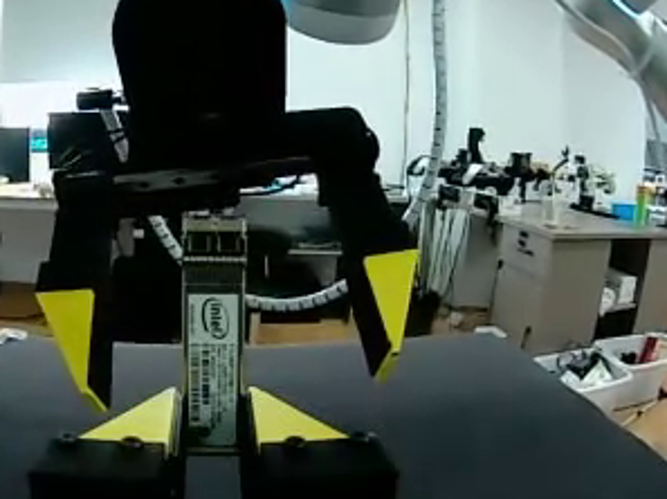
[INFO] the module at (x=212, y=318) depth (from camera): 0.11 m
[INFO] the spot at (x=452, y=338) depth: 0.64 m
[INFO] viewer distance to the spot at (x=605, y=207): 2.57 m
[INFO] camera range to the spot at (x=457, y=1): 2.85 m
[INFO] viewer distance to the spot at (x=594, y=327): 1.93 m
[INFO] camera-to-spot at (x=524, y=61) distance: 3.02 m
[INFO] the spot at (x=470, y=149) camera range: 2.25 m
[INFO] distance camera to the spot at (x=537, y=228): 1.83 m
